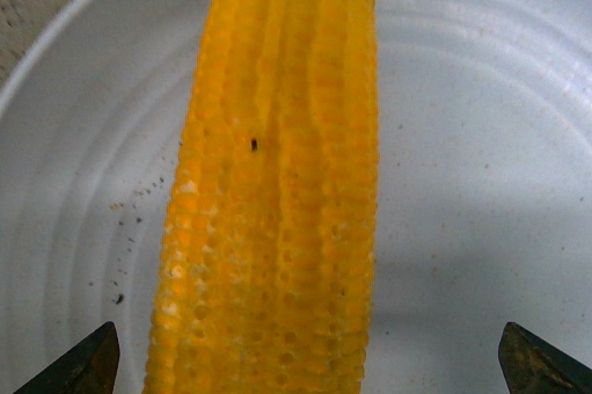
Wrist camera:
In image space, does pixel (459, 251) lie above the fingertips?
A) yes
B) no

A

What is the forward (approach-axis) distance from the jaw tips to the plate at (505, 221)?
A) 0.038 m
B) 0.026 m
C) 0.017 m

A

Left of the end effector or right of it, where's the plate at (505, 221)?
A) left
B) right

B

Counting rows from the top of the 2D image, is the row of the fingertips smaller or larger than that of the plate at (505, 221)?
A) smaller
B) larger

B

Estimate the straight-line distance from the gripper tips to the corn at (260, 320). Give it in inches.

0.7 in.

